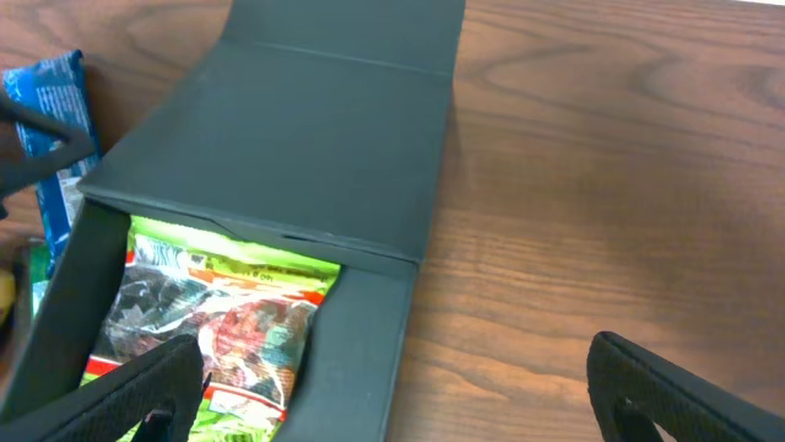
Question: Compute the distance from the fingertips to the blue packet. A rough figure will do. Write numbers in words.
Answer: thirty-five centimetres

